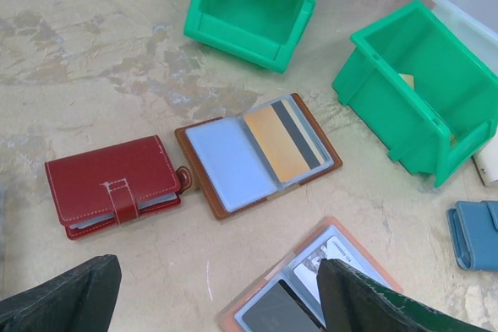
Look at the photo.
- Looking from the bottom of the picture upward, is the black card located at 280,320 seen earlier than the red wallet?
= yes
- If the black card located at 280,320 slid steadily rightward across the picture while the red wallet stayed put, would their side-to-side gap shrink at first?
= no
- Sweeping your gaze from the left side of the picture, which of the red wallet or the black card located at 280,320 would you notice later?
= the black card
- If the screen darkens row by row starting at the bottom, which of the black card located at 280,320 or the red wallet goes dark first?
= the black card
